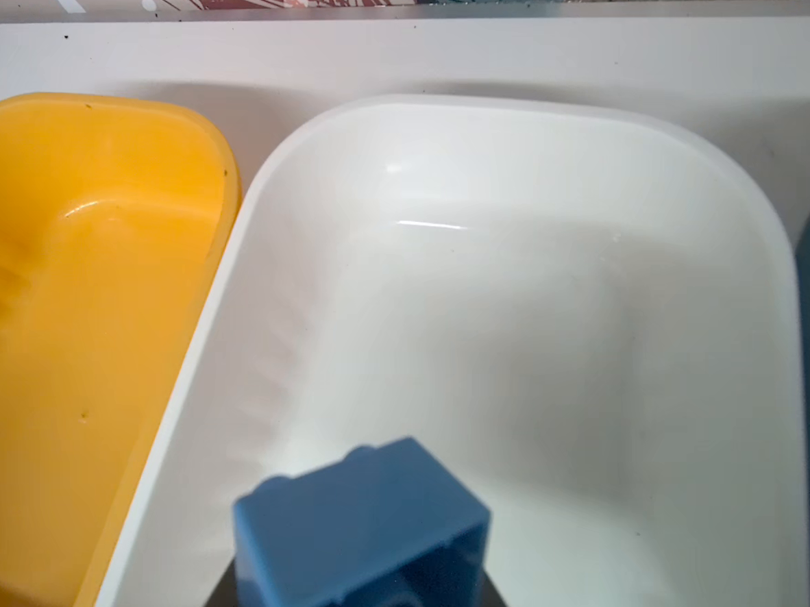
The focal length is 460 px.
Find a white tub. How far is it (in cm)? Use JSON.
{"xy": [519, 290], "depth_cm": 19.5}
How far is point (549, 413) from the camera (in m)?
0.177
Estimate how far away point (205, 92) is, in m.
0.282
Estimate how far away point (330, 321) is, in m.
0.206
